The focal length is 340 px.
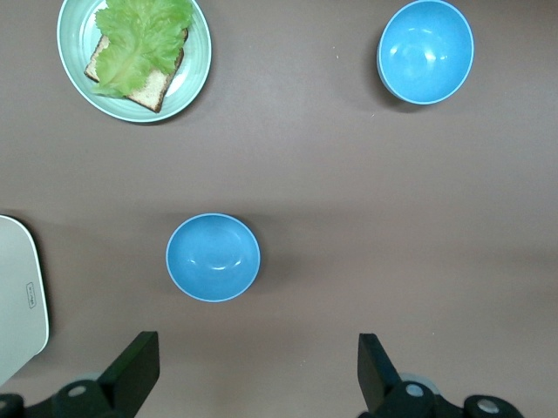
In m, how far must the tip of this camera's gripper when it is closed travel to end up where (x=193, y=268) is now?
0.38

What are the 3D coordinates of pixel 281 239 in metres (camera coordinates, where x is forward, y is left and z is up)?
(0.543, 0.001, -0.043)

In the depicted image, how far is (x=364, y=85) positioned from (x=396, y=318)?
1.284ft

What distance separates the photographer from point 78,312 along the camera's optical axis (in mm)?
543

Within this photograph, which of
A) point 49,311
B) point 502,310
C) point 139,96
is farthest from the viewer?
point 502,310

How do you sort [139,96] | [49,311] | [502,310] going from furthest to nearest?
[502,310]
[49,311]
[139,96]

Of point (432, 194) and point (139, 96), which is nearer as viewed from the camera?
point (139, 96)

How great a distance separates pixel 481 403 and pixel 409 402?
0.79 inches

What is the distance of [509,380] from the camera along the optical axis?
0.63 meters

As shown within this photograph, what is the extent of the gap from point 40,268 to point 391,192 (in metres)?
0.57

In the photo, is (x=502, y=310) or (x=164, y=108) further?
(x=502, y=310)

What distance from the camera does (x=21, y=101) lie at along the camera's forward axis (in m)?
0.47

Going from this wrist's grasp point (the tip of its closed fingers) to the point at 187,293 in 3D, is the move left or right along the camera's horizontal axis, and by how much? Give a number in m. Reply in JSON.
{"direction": "left", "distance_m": 0.126}

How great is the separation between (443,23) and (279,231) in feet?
1.24

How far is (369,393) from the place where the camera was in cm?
12.9

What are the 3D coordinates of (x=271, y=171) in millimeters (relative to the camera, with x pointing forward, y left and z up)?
(519, 16, 64)

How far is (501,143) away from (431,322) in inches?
12.76

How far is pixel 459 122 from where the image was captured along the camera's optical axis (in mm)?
526

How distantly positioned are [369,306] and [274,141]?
1.051 feet

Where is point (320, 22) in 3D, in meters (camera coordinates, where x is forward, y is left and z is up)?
(0.481, -0.056, 0.274)

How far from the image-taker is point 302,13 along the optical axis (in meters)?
0.48

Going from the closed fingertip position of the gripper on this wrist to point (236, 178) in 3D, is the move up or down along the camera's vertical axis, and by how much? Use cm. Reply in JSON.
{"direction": "up", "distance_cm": 11.5}

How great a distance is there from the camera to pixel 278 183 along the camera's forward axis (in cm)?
52.4

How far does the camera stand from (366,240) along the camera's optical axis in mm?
554

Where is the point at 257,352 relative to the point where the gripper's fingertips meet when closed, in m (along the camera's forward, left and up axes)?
(0.417, 0.031, -0.179)

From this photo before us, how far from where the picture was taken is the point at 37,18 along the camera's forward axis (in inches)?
17.86

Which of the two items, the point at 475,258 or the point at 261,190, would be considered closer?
the point at 261,190
